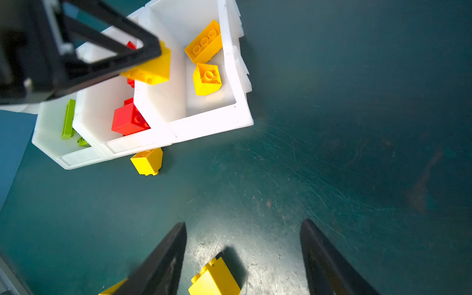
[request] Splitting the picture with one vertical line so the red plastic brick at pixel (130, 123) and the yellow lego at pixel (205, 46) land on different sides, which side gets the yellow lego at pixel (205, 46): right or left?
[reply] right
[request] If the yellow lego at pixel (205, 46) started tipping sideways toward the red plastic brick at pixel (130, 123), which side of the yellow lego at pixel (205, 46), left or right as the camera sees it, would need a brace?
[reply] left
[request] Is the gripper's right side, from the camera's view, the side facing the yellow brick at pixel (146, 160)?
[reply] no
